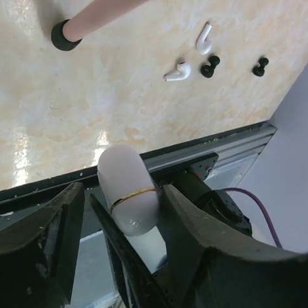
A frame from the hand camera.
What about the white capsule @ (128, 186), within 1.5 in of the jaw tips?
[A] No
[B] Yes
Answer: B
